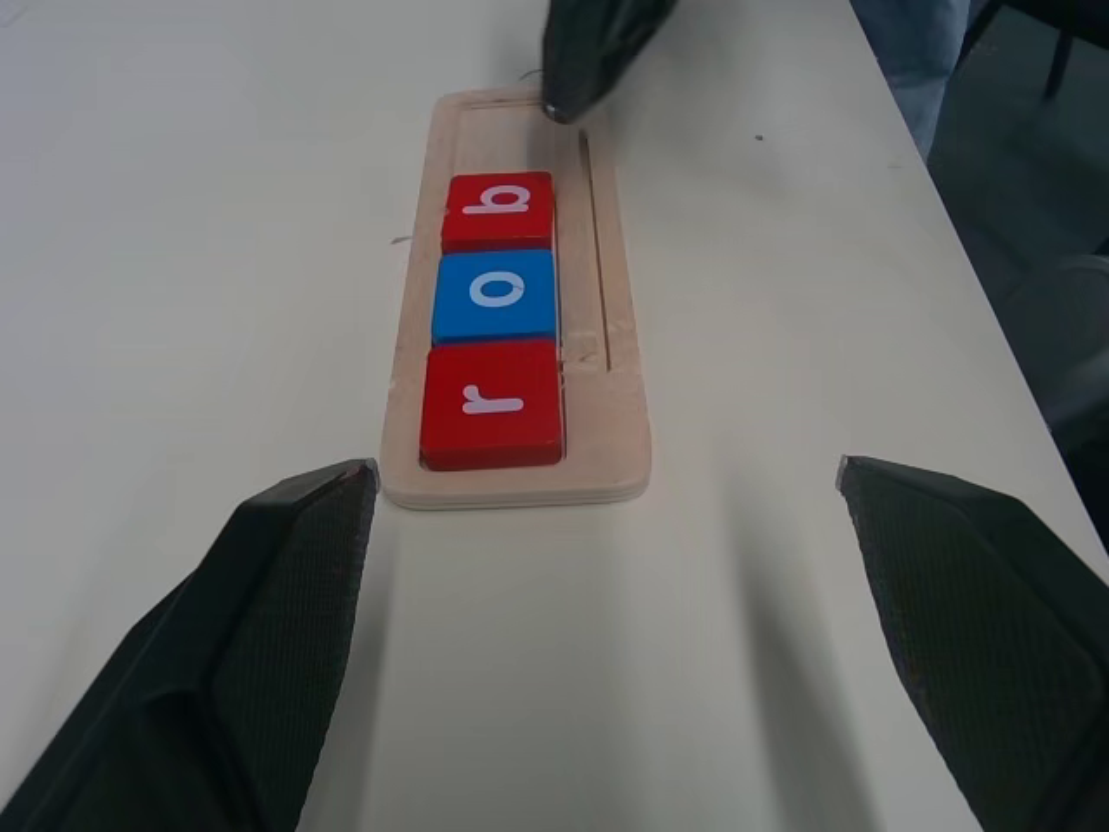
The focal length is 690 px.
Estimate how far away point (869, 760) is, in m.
0.118
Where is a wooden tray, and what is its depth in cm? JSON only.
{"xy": [494, 130], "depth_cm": 23.4}
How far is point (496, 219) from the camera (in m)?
0.193
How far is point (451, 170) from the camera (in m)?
0.221
